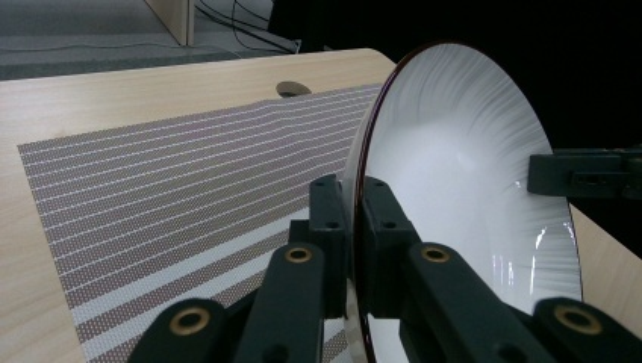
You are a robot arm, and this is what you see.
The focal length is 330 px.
In terms of distance to the camera, between the spot at pixel <64, 106> and the spot at pixel <127, 345> the larger belongs to the spot at pixel <64, 106>.
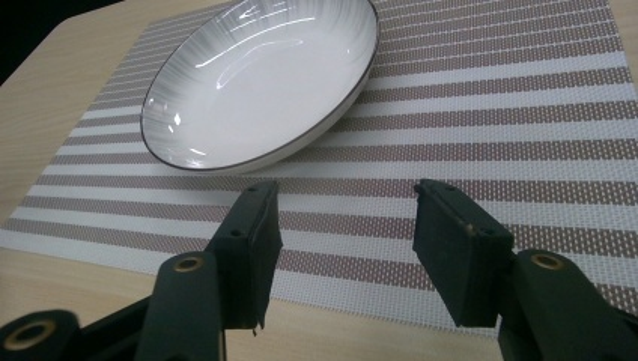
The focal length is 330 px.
In terms of distance to the camera, between the spot at pixel <190, 44> and the spot at pixel <563, 24> the larger belongs to the spot at pixel <190, 44>.
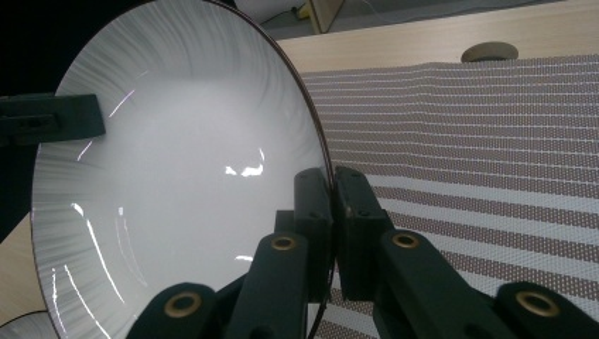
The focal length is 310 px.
In terms of distance to the camera, between the spot at pixel <548, 68> and the spot at pixel <240, 122> the larger belongs to the spot at pixel <548, 68>.
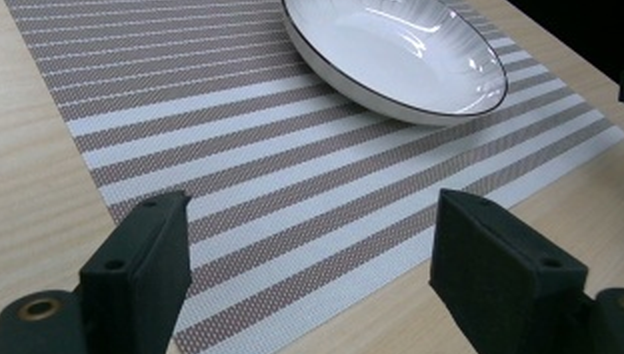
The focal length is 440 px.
In terms of distance to the camera, between the spot at pixel <131, 117> and the spot at pixel <199, 255> the larger belongs to the spot at pixel <131, 117>.
